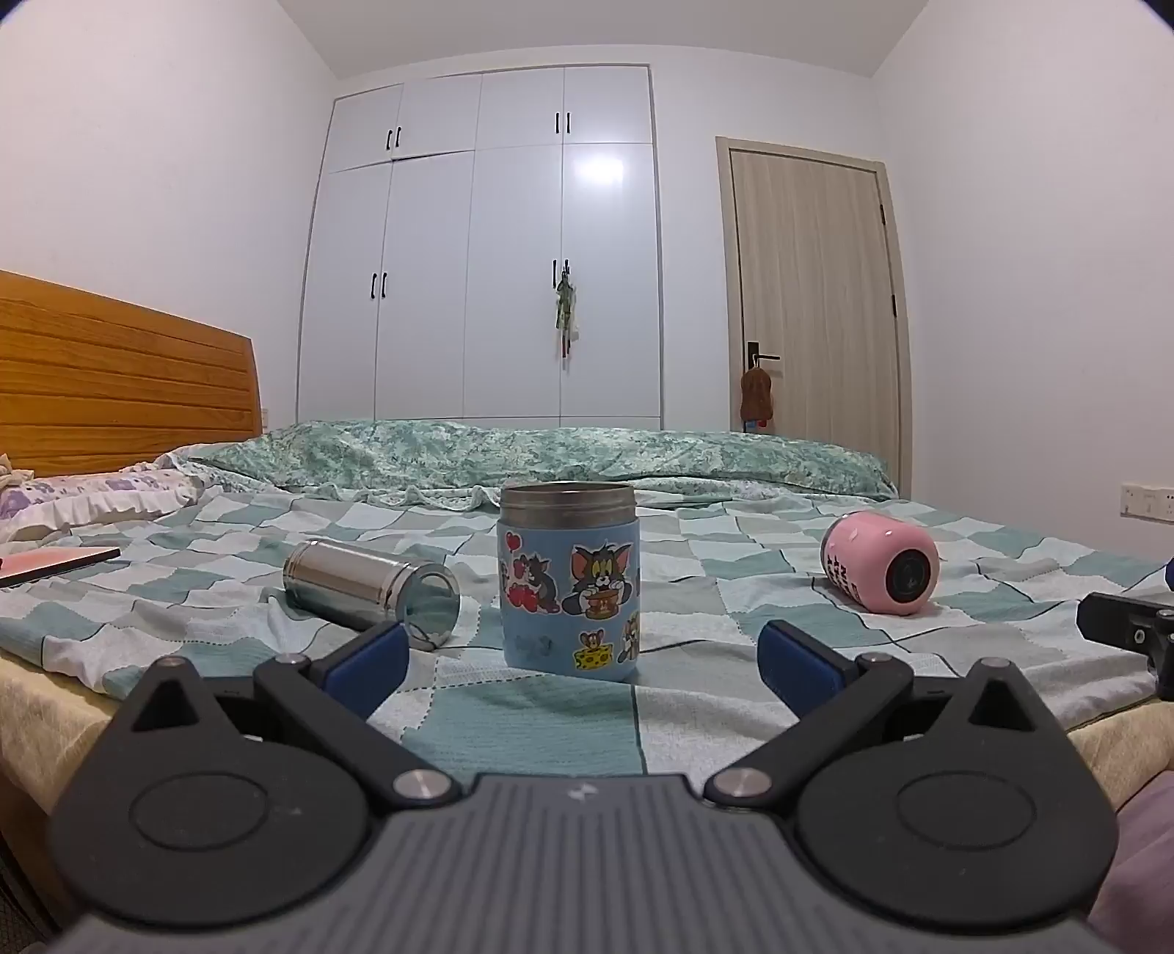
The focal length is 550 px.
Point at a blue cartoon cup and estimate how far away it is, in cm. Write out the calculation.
Location: (567, 580)
Edges: (498, 581), (639, 581)
Size in pixels = 639 - 498 = 141 px
Real size: about 7.9 cm
Distance = focal length * real size / size in pixels = 550 * 7.9 / 141 = 30.8 cm
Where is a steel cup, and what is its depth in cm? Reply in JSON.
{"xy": [371, 593], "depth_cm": 35.2}
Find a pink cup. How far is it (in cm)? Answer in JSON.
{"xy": [881, 562], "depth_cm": 40.3}
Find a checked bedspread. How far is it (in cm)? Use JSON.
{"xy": [690, 588], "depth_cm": 51.6}
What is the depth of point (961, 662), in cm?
28.2
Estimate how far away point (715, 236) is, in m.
2.31
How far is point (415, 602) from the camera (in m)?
0.35
